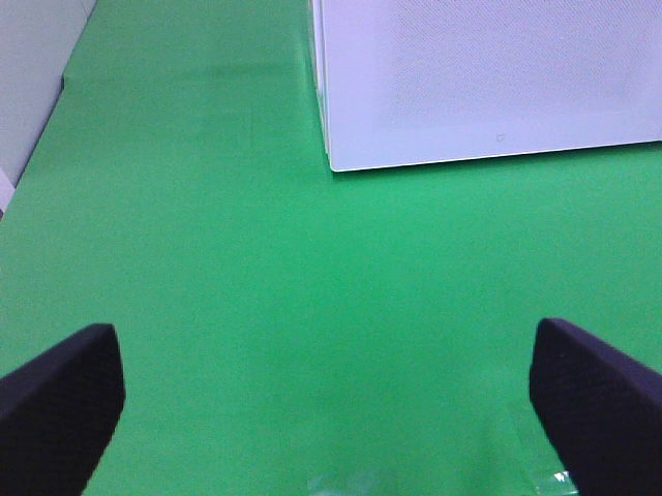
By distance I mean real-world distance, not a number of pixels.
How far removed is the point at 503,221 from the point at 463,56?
0.518ft

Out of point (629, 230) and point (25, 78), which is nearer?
point (629, 230)

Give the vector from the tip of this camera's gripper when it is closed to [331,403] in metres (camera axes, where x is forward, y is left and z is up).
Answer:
(0.258, -0.002, -0.100)

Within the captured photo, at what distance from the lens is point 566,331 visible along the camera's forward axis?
0.109 meters

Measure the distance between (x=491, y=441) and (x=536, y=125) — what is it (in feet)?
1.040

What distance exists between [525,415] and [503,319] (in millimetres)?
79

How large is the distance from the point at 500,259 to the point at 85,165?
0.454 metres

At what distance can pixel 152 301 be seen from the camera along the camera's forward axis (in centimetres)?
44.9

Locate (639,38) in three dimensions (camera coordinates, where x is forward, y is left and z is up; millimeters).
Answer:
(463, -279, 168)

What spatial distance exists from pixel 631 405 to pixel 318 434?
0.307 m

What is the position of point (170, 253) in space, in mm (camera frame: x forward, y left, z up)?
(485, 151, -27)

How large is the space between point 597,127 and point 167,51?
57.0 cm

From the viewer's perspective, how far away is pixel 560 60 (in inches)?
18.56

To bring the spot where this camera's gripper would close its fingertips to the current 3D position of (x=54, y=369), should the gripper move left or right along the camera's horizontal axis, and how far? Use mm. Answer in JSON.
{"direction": "left", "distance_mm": 50}

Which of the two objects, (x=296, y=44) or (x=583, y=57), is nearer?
(x=583, y=57)

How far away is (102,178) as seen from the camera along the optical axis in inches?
22.09

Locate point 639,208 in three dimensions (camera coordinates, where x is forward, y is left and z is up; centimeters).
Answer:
(49.4, -29.8, 1.7)

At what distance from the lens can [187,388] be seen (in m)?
0.394

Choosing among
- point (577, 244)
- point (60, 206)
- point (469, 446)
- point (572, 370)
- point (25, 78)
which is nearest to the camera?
point (572, 370)

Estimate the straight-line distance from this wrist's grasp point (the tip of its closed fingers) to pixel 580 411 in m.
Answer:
0.054

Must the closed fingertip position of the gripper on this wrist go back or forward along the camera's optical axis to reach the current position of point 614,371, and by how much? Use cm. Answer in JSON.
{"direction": "back", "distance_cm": 2.8}

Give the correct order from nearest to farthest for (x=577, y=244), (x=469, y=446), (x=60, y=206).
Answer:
(x=469, y=446) → (x=577, y=244) → (x=60, y=206)

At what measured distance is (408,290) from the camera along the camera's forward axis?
44.3 centimetres

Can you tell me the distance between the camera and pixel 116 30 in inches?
30.99

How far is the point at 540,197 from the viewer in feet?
1.670

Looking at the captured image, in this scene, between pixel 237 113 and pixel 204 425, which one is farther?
pixel 237 113

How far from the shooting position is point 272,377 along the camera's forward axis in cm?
39.5
